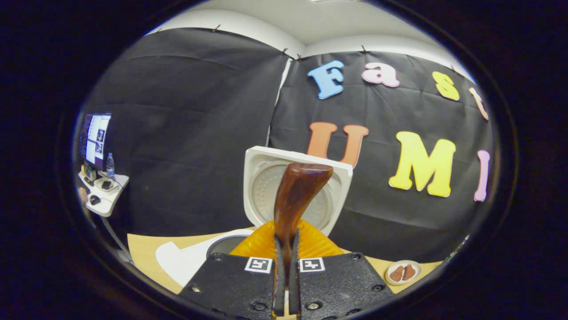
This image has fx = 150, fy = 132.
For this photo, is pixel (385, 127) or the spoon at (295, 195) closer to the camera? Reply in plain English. The nearer to the camera, of pixel (385, 127) and the spoon at (295, 195), is the spoon at (295, 195).
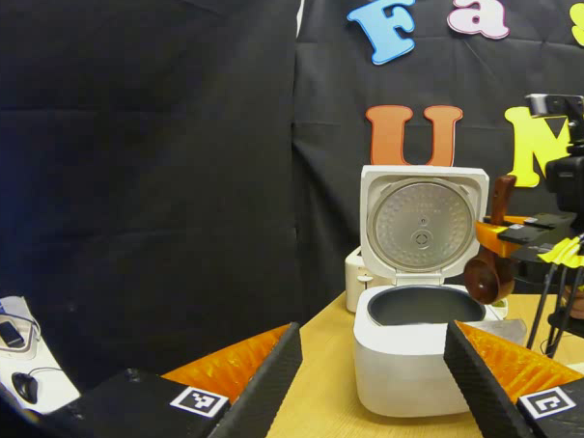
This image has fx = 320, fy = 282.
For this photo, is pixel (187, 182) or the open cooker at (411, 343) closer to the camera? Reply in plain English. The nearer to the camera, of pixel (187, 182) and the open cooker at (411, 343), is the open cooker at (411, 343).
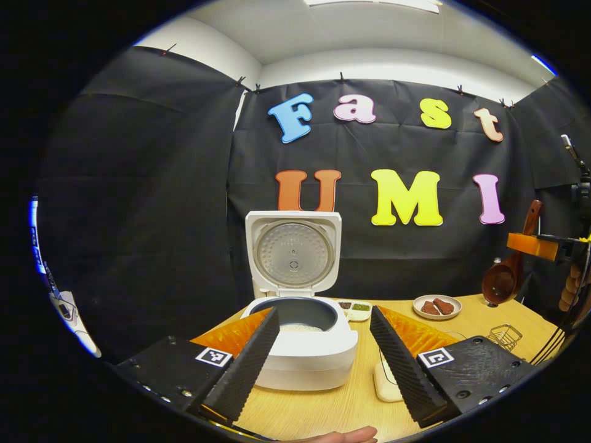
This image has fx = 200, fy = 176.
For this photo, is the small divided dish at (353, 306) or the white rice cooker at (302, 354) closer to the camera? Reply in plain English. The nearer to the camera, of the small divided dish at (353, 306) and the white rice cooker at (302, 354), is the white rice cooker.
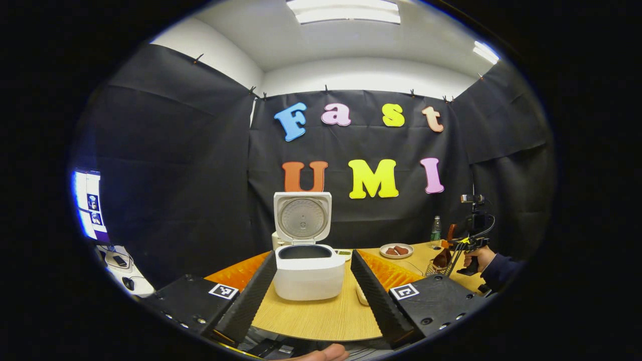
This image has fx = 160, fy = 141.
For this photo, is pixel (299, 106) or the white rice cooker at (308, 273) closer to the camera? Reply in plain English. The nearer to the camera, of pixel (299, 106) and the white rice cooker at (308, 273), is the white rice cooker at (308, 273).
